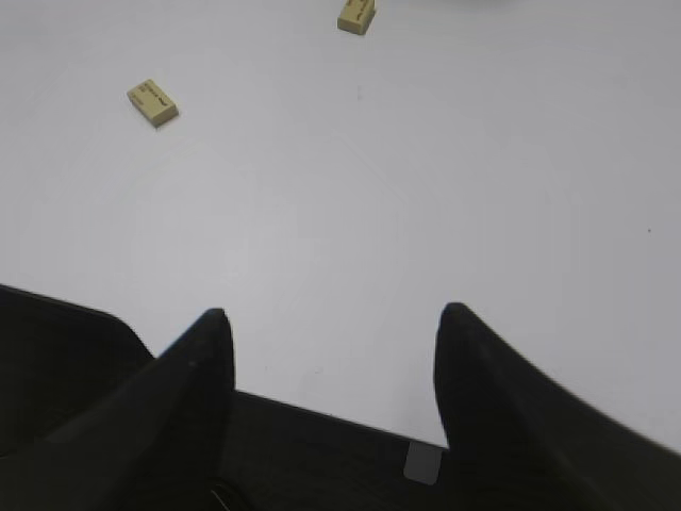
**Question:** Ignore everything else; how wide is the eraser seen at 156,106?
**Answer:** approx. 22 millimetres

